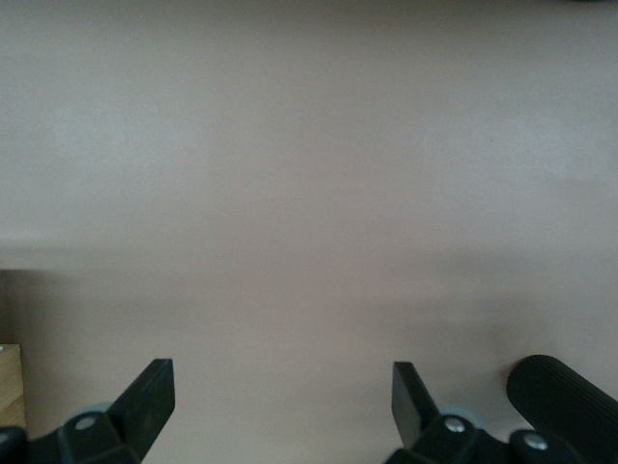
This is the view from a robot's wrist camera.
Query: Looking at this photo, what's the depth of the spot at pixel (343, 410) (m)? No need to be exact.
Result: around 0.55 m
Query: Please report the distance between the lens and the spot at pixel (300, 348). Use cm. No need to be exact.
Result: around 53 cm
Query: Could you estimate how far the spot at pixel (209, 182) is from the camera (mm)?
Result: around 499 mm
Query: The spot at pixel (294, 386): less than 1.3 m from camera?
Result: yep
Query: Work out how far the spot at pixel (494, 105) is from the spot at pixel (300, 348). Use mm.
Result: around 425 mm
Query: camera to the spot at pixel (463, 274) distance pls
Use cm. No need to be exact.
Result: around 53 cm
